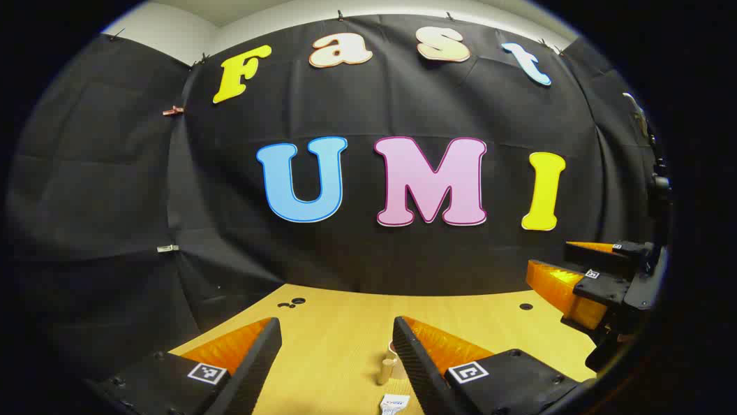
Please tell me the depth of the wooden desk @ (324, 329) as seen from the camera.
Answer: About 54.5 cm
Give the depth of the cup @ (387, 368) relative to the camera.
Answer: About 30.2 cm
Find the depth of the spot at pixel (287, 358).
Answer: About 39.2 cm
